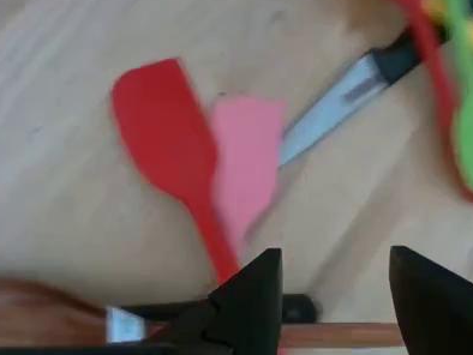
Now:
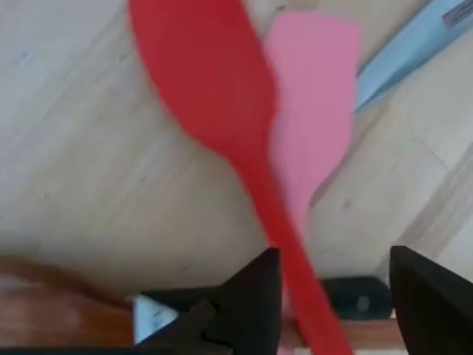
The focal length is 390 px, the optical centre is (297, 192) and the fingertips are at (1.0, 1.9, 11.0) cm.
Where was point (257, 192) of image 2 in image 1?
[203, 227]
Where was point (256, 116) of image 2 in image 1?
[202, 170]
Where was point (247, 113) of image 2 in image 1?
[197, 169]
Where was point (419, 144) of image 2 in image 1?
[335, 189]
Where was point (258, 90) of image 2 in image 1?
[203, 151]
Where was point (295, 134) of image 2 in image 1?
[234, 184]
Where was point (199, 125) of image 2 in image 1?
[161, 177]
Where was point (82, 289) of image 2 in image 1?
[71, 303]
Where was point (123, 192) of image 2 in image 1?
[104, 228]
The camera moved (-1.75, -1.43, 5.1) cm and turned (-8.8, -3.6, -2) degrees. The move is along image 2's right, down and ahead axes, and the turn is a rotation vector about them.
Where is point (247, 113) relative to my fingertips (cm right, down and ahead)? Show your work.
Match in image 1: (197, 169)
Lens distortion: small
With the camera's turn undone = (197, 169) rotated by (8.8, 3.6, 2) degrees = (223, 105)
Shift in x = 223 − 247 = -24 px
Pixels from centre = 223 − 297 = -74 px
Depth = (focal length × move right − pixels from centre × move ahead) / shift = (390 × (-1.75) − (-74) × 5.1) / (-24) = (-682.5 − (-377.4)) / (-24) = -305.1 / (-24) = 12.7 cm
Right of the camera = (x − centre x) × depth / focal length = (247 − 297) × 12.7 / 390 = -1.6 cm
Down from the camera = (y − centre y) × depth / focal length = (113 − 192) × 12.7 / 390 = -2.6 cm
Offset = (right, down, depth) − fingertips = (-1.6, -2.6, 12.7) − (1.0, 1.9, 11.0) = (-2.6, -4.5, 1.7) cm
Between the fingers? no
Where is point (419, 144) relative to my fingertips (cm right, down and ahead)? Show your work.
Match in image 1: (335, 189)
Lens distortion: small
With the camera's turn undone = (335, 189) rotated by (8.8, 3.6, 2) degrees = (362, 130)
Shift in x = 362 − 419 = -57 px
Pixels from centre = 362 − 297 = 65 px
Depth = (focal length × move right − pixels from centre × move ahead) / shift = (390 × (-1.75) − 65 × 5.1) / (-57) = (-682.5 − 331.5) / (-57) = -1014 / (-57) = 17.8 cm
Right of the camera = (x − centre x) × depth / focal length = (419 − 297) × 17.8 / 390 = 5.6 cm
Down from the camera = (y − centre y) × depth / focal length = (144 − 192) × 17.8 / 390 = -2.2 cm
Offset = (right, down, depth) − fingertips = (5.6, -2.2, 17.8) − (1.0, 1.9, 11.0) = (4.6, -4.1, 6.8) cm
Between the fingers? no
